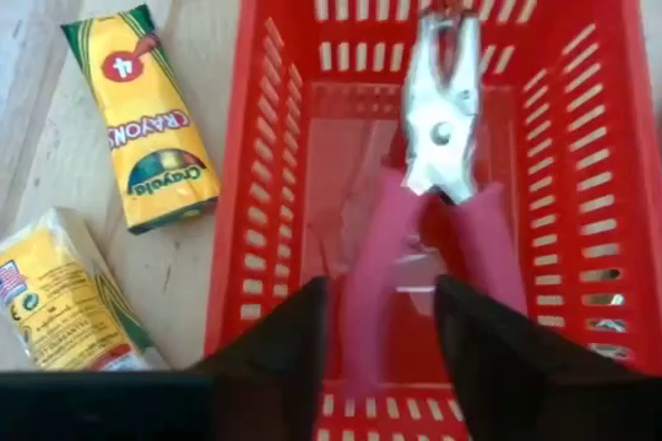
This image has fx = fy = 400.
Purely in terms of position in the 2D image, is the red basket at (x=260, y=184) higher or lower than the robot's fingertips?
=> In the 2D image, the red basket at (x=260, y=184) appears higher than the robot's fingertips.
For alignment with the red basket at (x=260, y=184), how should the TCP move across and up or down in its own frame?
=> Shift 1.4 inches to the left and 1.0 inches up.
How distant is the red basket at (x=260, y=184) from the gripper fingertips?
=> 1.8 inches in a straight line.
